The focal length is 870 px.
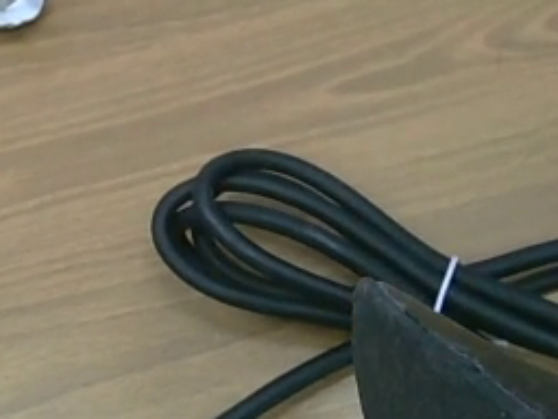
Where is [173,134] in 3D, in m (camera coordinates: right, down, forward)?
(-0.040, -0.029, 0.325)

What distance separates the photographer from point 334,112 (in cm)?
32.4

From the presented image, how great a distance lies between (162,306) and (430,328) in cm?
18.4

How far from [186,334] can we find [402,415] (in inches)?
6.81

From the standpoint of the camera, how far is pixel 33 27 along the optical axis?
1.147 feet

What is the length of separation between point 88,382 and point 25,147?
0.322ft

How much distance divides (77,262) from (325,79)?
115mm

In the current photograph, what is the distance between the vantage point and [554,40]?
33.0cm

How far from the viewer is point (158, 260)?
0.999 feet

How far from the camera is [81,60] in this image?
0.341 m

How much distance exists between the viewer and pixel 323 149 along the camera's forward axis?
1.044 feet

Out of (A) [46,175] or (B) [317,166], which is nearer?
(B) [317,166]

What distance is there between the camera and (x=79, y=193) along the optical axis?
1.041 ft

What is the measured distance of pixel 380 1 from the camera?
343 mm

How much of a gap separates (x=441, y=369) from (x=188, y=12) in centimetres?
26.2

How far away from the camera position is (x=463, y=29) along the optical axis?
335 millimetres

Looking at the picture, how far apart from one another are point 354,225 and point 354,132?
0.053m

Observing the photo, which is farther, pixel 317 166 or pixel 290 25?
pixel 290 25

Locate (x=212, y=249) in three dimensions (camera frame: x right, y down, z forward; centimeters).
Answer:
(-2.2, 1.3, 28.4)

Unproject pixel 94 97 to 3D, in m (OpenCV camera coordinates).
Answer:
(-0.073, -0.044, 0.334)
